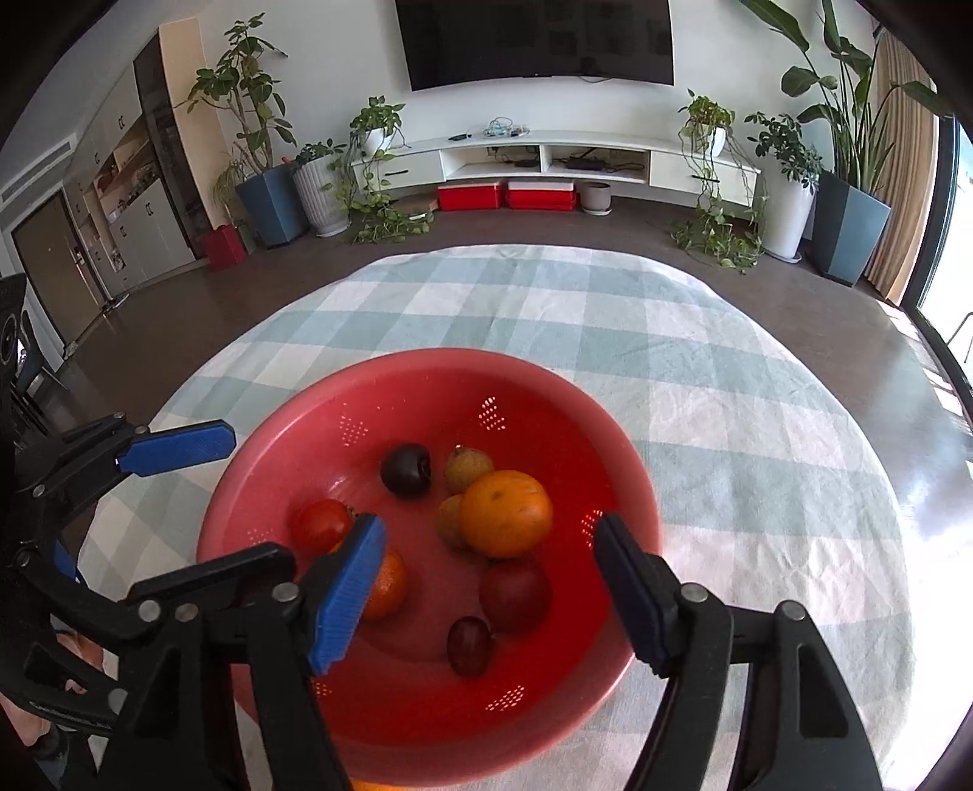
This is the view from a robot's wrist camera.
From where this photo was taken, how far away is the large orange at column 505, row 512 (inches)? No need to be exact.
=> 6 inches
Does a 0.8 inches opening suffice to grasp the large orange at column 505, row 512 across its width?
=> no
